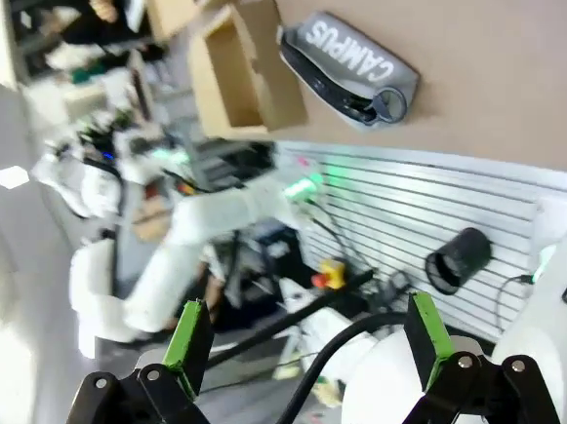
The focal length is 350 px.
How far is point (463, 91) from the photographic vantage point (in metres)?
0.337

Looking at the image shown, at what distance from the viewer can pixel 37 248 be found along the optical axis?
355.6 centimetres

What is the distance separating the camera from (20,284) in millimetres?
2671

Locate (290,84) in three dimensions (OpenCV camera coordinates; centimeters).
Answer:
(1.2, -22.7, 60.7)

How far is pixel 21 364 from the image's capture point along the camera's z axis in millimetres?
2028

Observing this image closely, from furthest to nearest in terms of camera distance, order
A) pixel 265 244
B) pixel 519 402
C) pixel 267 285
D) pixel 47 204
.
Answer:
pixel 47 204
pixel 267 285
pixel 265 244
pixel 519 402

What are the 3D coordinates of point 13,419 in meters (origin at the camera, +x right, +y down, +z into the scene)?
(-1.737, 1.320, 1.503)

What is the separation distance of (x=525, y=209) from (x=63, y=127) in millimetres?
6260

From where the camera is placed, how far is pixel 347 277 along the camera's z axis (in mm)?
1000

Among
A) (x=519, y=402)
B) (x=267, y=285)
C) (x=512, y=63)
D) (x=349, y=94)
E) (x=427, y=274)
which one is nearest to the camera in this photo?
(x=519, y=402)

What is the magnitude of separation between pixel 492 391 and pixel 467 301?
635mm

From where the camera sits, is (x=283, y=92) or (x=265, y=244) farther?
(x=265, y=244)

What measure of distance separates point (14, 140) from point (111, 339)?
15.279ft

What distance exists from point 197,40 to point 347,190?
0.509 meters

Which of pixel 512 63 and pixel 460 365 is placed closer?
pixel 460 365

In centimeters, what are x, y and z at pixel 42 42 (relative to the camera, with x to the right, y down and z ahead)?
(-403.3, -285.2, 449.7)

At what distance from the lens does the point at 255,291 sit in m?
3.175

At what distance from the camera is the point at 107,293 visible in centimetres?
82.7

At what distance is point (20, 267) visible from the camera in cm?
280.7

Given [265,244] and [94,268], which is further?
[265,244]

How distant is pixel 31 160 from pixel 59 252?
1517mm

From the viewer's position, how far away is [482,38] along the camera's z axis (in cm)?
28.7

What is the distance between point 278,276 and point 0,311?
2216 millimetres
